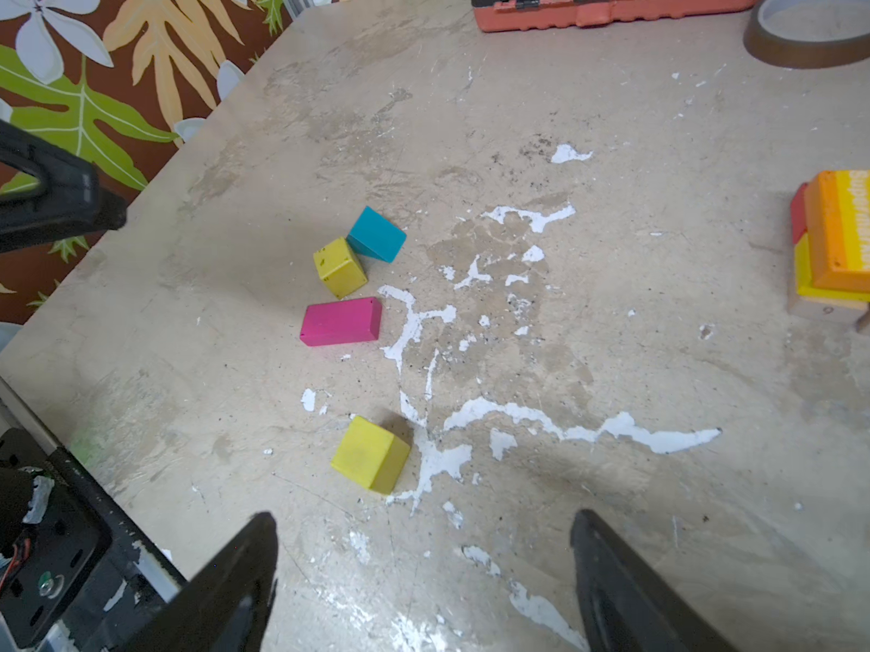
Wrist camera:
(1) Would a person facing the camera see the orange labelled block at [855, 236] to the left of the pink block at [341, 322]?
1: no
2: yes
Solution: 2
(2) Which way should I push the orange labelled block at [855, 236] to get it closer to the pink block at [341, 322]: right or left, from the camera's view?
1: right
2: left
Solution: 2
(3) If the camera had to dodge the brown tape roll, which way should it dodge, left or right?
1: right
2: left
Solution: 2
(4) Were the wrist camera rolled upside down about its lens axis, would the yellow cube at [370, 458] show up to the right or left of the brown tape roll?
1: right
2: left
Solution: 1
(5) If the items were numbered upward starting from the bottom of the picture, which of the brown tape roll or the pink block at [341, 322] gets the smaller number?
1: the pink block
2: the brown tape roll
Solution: 1
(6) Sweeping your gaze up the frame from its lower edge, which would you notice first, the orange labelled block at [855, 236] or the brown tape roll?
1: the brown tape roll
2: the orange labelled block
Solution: 2
